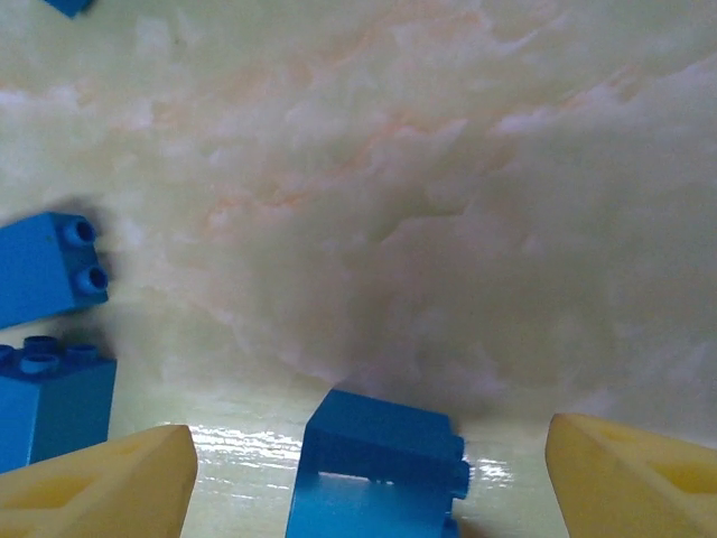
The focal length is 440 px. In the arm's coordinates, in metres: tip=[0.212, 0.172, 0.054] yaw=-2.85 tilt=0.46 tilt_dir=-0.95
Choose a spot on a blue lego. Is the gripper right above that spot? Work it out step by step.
Blue lego: at (374, 460)
Where the gripper would land: (391, 385)
Gap right in the picture ≈ -0.001 m
Gap up in the picture ≈ -0.010 m
Picture right, in the arm's axes = (cos(yaw), sin(yaw)) = (cos(-2.85), sin(-2.85)) = (-0.958, -0.287)
Picture up, in the arm's axes = (-sin(yaw), cos(yaw)) = (0.287, -0.958)
Move = gap right × picture right + gap up × picture up = -0.001 × (-0.958, -0.287) + (-0.010) × (0.287, -0.958) = (-0.002, 0.010) m
New position = tip + move = (0.212, 0.172) + (-0.002, 0.010) = (0.210, 0.182) m
Distance to move = √((-0.002)² + 0.010²) = 0.010 m
Lined up (within 0.02 m)? 0.010 < 0.02, so yes
